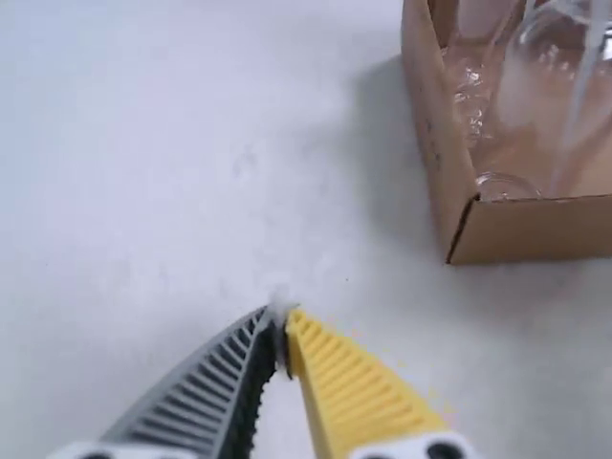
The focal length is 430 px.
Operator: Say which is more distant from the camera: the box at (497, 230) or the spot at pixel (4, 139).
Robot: The spot at pixel (4, 139).
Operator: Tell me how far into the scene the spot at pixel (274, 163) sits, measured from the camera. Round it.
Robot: 24 cm.
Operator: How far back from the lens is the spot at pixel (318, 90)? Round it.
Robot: 27 cm.
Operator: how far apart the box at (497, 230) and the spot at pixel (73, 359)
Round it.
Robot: 20 cm.
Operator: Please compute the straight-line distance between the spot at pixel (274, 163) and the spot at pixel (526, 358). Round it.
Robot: 15 cm.
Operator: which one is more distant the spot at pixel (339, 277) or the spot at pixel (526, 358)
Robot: The spot at pixel (339, 277).
